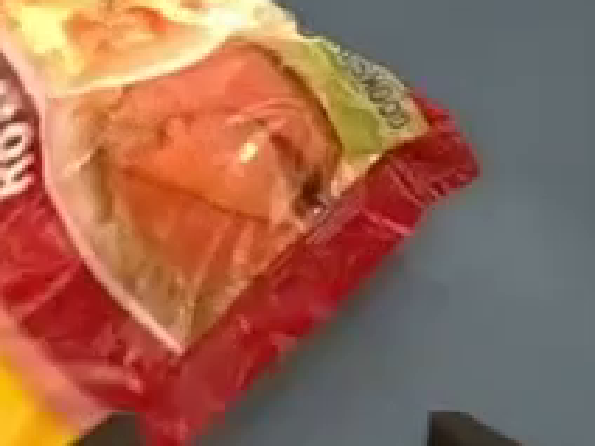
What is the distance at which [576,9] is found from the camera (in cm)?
16.1

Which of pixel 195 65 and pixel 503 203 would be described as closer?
pixel 195 65

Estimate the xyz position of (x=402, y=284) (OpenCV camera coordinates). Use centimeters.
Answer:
(1.8, 1.1, 15.9)

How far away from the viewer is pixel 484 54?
163 millimetres

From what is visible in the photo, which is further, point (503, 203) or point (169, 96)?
point (503, 203)

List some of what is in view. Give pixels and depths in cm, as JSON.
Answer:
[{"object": "packet", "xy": [57, 172], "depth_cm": 13.6}]

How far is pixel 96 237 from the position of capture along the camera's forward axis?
13.5 centimetres

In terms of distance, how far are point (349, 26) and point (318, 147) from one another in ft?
0.129

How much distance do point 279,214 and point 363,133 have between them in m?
0.018

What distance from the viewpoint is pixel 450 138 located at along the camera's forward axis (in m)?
0.152

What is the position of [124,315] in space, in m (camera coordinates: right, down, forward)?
(-0.026, 0.014, 0.136)

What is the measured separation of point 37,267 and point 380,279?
0.058m

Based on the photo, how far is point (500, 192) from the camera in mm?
158

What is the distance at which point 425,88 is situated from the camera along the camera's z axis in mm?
164

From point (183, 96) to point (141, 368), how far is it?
41mm

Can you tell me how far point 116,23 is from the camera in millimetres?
139

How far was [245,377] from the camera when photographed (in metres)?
0.143
